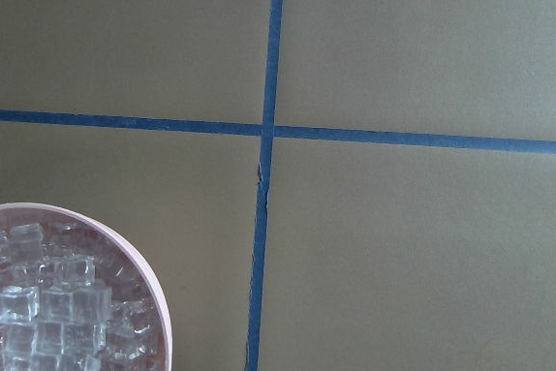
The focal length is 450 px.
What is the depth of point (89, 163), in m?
0.399
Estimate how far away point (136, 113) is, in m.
0.399
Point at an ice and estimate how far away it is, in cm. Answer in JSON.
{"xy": [16, 302], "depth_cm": 33.5}
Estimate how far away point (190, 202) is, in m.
0.392
